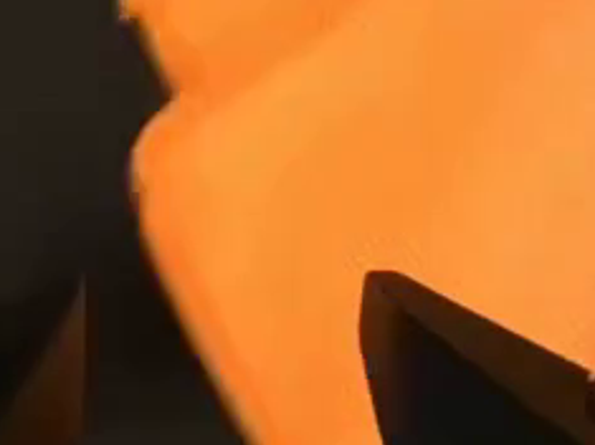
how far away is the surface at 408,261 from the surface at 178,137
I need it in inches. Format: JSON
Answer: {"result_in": 1.8}
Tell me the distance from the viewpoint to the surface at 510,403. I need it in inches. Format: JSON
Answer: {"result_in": 3.0}
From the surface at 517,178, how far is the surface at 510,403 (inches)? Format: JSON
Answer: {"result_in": 3.1}
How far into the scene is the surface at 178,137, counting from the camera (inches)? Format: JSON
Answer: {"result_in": 5.8}
